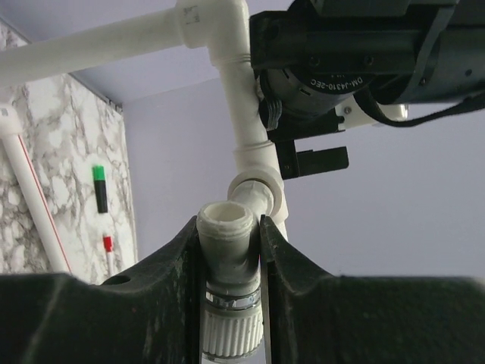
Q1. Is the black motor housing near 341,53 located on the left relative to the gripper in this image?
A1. No

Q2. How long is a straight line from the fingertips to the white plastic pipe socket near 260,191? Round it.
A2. It's 0.05 m.

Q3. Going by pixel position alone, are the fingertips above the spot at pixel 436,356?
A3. Yes.

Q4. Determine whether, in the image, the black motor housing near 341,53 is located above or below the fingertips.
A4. The black motor housing near 341,53 appears above the fingertips in the image.

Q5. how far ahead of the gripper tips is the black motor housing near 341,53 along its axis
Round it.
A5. 0.06 m forward.

